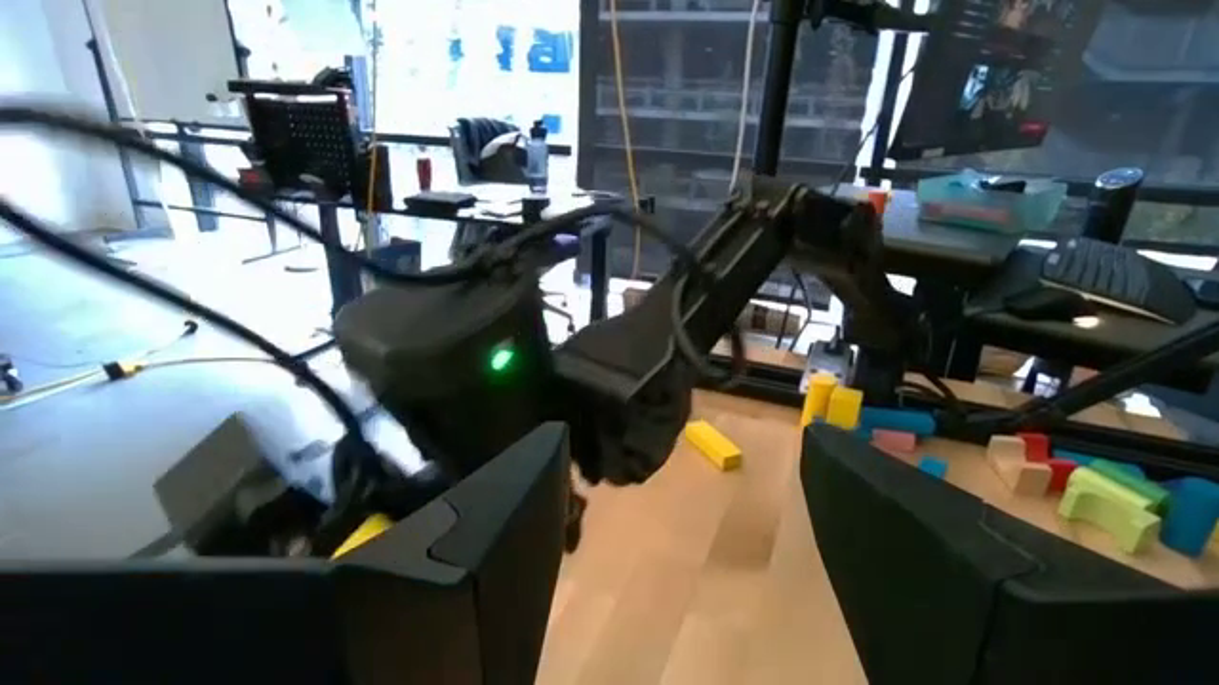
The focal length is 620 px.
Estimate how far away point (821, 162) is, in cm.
304.8
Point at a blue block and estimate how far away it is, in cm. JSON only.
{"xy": [1187, 529], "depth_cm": 50.6}
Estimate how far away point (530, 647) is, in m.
0.08
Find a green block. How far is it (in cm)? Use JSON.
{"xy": [1111, 469], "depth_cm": 57.6}
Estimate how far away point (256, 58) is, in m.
3.49
